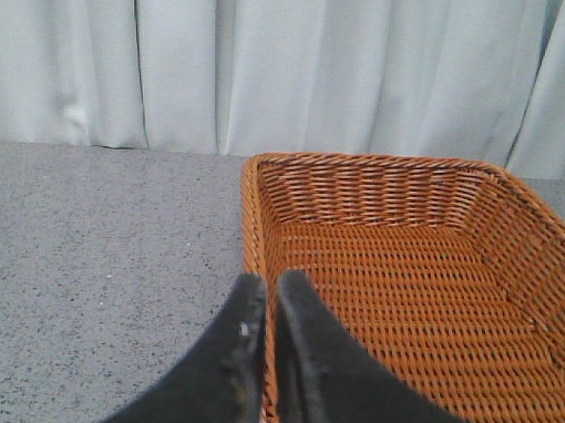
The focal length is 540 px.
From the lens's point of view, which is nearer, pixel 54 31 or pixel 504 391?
pixel 504 391

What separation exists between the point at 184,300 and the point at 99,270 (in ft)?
0.251

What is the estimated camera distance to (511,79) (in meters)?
0.592

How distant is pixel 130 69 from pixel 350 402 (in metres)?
0.567

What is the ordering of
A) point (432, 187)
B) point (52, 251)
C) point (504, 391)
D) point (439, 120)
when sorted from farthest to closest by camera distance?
point (439, 120) → point (432, 187) → point (52, 251) → point (504, 391)

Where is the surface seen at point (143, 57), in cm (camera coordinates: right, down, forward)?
(-14.9, -16.5, 57.5)

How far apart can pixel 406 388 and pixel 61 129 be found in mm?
624

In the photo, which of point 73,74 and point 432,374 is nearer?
point 432,374

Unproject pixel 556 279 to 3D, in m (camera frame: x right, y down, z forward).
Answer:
(0.192, 0.047, 0.393)

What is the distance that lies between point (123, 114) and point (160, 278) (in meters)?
0.256

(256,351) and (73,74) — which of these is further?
(73,74)

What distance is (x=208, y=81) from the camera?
0.591 metres

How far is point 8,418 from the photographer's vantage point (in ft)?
0.994

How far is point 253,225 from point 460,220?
0.227 meters

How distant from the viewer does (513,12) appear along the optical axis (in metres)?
0.557

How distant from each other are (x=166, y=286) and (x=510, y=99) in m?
0.426

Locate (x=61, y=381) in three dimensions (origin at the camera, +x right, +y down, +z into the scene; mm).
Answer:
(-131, 100, 328)

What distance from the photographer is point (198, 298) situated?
408mm

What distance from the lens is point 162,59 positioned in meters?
0.572

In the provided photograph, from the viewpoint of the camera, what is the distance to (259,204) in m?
0.407

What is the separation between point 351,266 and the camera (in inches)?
17.34

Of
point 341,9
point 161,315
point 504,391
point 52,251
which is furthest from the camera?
point 341,9

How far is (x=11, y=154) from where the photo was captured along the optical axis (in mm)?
593
